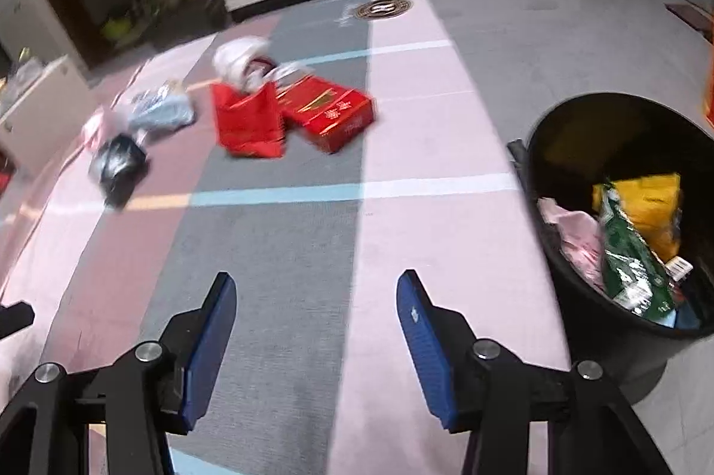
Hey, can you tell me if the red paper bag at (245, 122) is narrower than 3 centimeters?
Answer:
No
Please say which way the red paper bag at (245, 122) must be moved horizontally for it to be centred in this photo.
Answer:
Right
